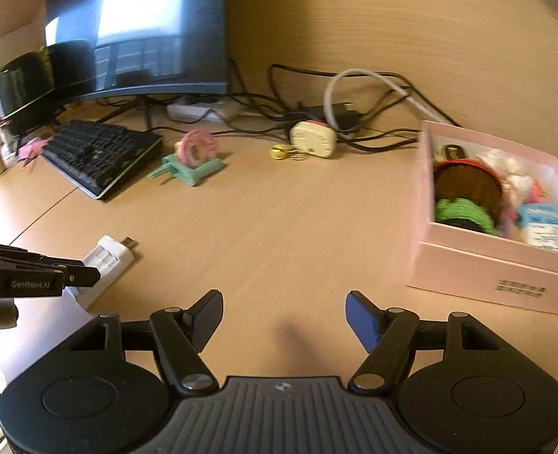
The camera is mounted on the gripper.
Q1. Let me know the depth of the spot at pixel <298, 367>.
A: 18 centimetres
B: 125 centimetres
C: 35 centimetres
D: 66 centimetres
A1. A

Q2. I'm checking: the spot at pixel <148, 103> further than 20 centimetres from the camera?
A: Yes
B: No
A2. A

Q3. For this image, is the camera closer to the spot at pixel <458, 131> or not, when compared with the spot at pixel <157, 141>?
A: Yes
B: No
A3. A

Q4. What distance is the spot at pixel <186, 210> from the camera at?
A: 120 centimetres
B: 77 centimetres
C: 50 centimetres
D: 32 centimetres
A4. D

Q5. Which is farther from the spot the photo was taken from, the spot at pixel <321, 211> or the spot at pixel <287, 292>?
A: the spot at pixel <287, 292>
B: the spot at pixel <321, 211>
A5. B

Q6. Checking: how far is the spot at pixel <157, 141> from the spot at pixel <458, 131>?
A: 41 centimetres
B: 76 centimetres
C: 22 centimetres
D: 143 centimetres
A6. A

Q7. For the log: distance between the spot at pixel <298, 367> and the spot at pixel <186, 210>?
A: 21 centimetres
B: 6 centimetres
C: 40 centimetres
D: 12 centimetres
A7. A

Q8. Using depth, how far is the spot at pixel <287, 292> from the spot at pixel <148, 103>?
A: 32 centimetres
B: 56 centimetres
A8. B

